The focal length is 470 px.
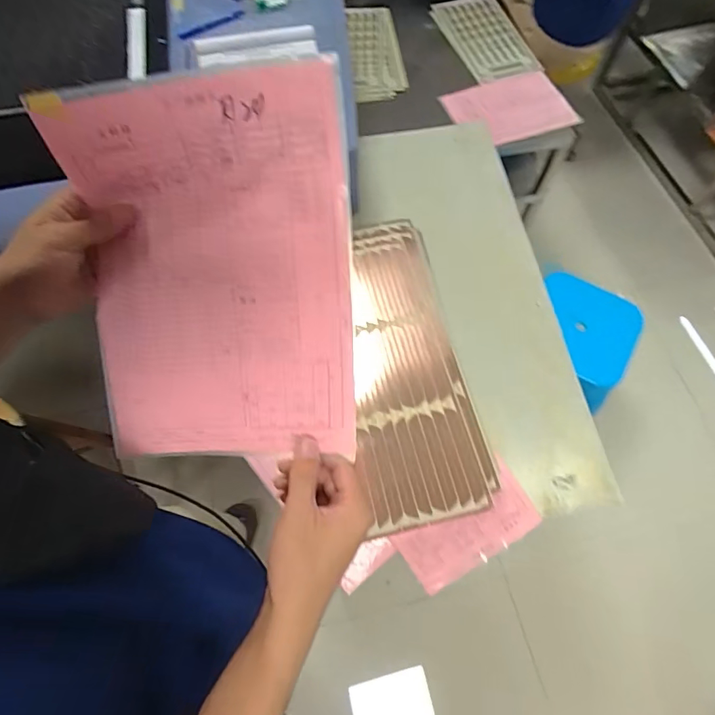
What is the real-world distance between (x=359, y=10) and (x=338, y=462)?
1.49m

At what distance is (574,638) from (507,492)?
1066mm

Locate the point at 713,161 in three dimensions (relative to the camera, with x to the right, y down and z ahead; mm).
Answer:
(1533, -847, 2027)

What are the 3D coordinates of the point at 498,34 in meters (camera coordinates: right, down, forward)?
(0.411, -0.943, 1.373)

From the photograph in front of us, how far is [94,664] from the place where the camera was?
29.1 centimetres

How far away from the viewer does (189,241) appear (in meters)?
0.38

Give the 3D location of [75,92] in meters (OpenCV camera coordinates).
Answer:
(-0.189, -0.177, 0.315)

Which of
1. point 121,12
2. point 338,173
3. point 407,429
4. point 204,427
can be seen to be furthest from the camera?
point 121,12

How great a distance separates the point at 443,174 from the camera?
42.56 inches

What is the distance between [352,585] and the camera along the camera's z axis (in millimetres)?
685

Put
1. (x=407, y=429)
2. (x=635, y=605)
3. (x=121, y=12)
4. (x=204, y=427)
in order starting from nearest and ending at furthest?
1. (x=204, y=427)
2. (x=407, y=429)
3. (x=121, y=12)
4. (x=635, y=605)

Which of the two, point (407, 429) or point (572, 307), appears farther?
point (572, 307)

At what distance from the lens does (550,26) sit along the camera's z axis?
5.753ft

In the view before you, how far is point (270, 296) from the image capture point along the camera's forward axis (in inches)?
15.15

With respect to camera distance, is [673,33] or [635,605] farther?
[673,33]

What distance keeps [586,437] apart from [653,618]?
994 mm

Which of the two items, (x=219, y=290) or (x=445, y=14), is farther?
(x=445, y=14)

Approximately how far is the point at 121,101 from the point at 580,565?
5.709 ft

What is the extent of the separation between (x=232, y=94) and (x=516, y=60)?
130.4cm

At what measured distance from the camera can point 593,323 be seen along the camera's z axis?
1.22m

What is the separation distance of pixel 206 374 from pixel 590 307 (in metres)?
1.13

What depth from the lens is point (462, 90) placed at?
4.133ft

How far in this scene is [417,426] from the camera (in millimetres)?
717
